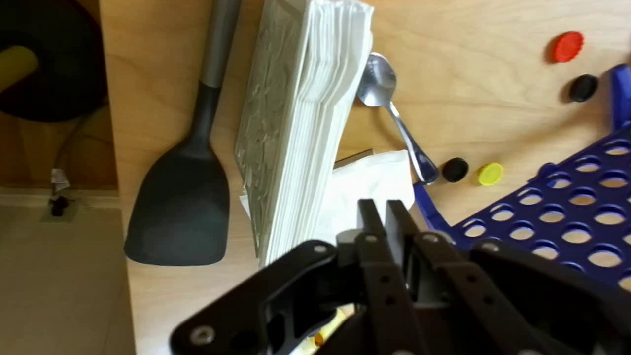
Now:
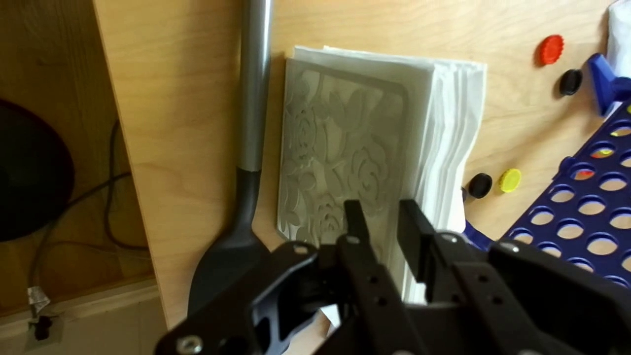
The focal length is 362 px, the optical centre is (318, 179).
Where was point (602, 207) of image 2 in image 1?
[561, 217]
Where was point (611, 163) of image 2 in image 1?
[590, 179]
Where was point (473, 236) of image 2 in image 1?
[430, 216]
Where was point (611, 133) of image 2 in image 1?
[606, 151]
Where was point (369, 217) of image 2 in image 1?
[270, 139]
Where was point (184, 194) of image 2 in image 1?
[151, 95]
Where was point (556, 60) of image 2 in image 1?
[570, 60]
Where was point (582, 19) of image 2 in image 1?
[613, 21]
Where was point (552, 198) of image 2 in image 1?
[520, 200]
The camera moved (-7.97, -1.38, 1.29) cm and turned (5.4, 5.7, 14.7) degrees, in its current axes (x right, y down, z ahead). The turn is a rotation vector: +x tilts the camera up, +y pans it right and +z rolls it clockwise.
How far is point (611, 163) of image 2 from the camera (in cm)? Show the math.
In image 1: (590, 179)
Lens distortion: small
Without the rotation = (590, 179) rotated by (-5.4, -5.7, -14.7) degrees = (533, 152)
Shift in x = 533 − 611 = -78 px
Pixels from centre = 533 − 318 = 215 px
Depth = (focal length × move right − pixels from centre × move ahead) / shift = (362 × (-7.97) − 215 × 1.29) / (-78) = (-2885.14 − 277.35) / (-78) = -3162.49 / (-78) = 40.5 cm
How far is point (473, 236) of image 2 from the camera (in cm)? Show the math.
In image 1: (430, 216)
Lens distortion: small
Without the rotation = (430, 216) rotated by (-5.4, -5.7, -14.7) degrees = (403, 224)
Shift in x = 403 − 473 = -70 px
Pixels from centre = 403 − 318 = 85 px
Depth = (focal length × move right − pixels from centre × move ahead) / shift = (362 × (-7.97) − 85 × 1.29) / (-70) = (-2885.14 − 109.65) / (-70) = -2994.79 / (-70) = 42.8 cm
